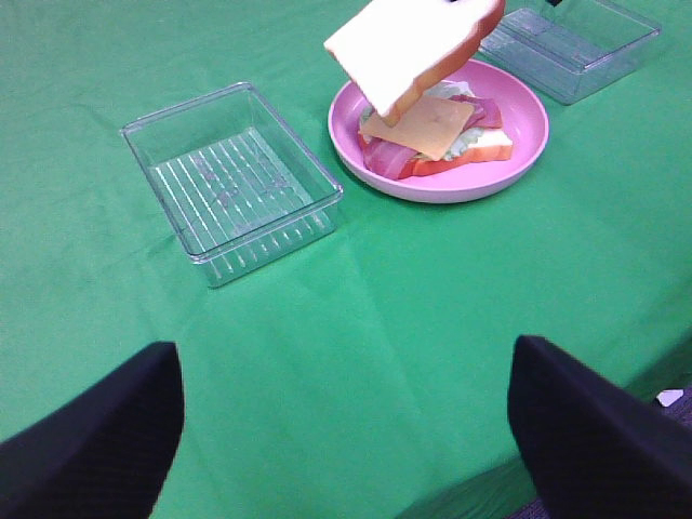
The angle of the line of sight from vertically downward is 38 deg.
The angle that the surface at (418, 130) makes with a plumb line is 87 deg.
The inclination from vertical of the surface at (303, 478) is 90 deg.
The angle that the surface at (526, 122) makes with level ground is 45 deg.
